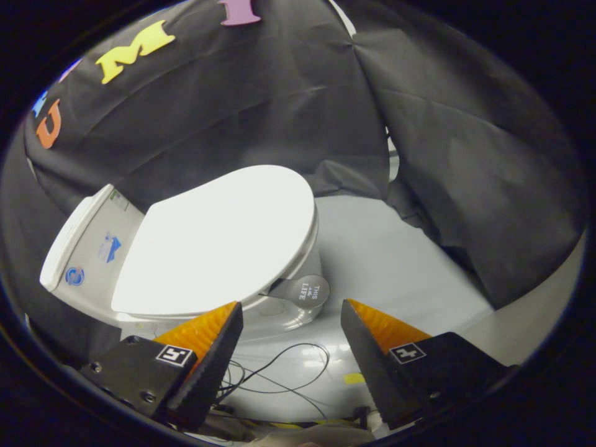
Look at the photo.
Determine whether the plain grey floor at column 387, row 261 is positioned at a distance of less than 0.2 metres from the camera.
no
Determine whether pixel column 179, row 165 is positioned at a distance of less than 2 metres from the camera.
yes
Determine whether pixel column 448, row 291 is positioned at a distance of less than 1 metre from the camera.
yes
